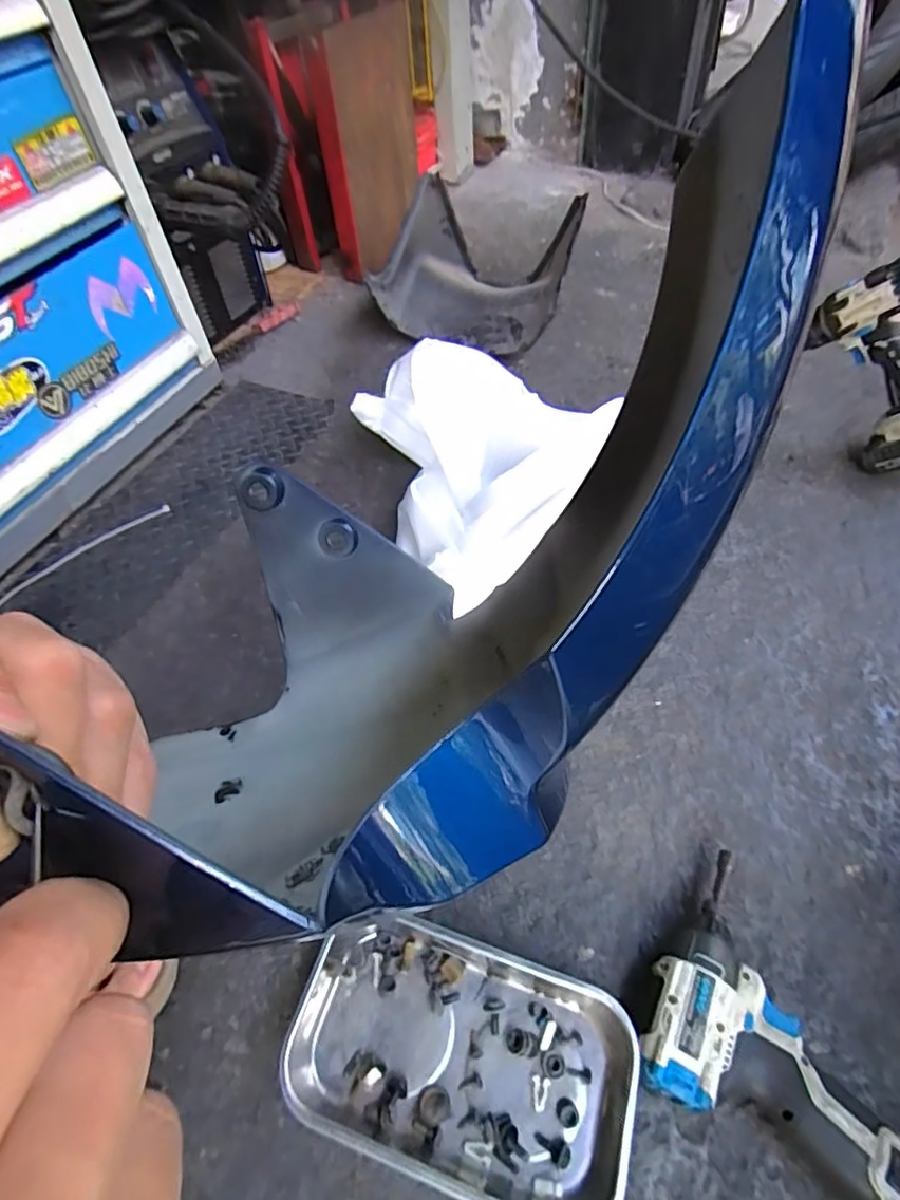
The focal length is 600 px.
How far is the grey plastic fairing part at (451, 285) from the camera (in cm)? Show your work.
Edge pixels: (366, 278), (553, 318)
Physical size ≈ 33.8 cm
Apparent size = √((553 - 366)² + (318 - 278)²) = 191 px
Depth = focal length × physical size / apparent size = 600 × 33.8 / 191 = 106.2 cm
